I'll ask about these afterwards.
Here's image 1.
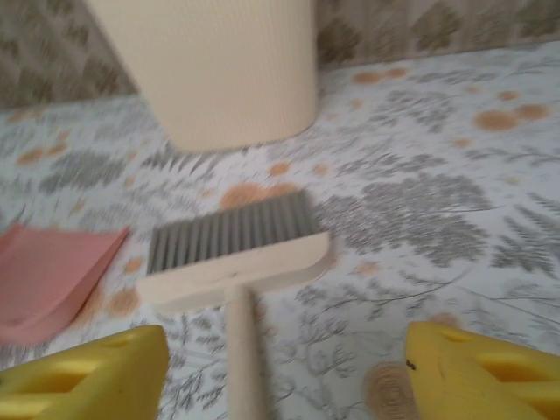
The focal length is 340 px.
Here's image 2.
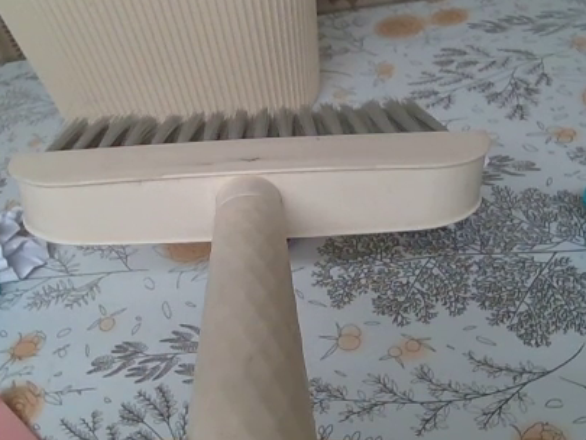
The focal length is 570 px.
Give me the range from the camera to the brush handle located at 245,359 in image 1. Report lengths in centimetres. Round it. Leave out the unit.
23
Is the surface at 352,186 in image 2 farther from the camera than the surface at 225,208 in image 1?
no
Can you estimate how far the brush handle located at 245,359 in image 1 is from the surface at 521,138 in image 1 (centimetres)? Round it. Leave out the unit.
33
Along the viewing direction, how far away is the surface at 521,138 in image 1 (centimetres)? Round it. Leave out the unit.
34
